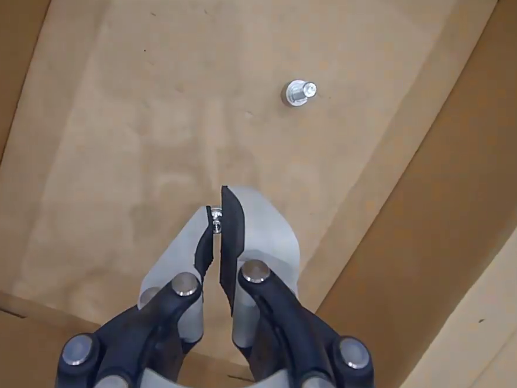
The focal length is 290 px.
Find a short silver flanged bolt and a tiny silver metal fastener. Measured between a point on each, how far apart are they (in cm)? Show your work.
Short silver flanged bolt: pixel (298, 92), depth ≈ 14.3 cm
Tiny silver metal fastener: pixel (214, 217), depth ≈ 12.1 cm
Offset across the image ≈ 7.4 cm
Depth offset = 14.3 - 12.1 = 2.2 cm
Straight-line distance = sqrt(offset across the image^2 + depth offset^2) = sqrt(7.4^2 + 2.2^2) = 7.7 cm
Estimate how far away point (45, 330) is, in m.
0.16
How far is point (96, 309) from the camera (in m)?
0.17
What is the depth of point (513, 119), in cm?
12.4
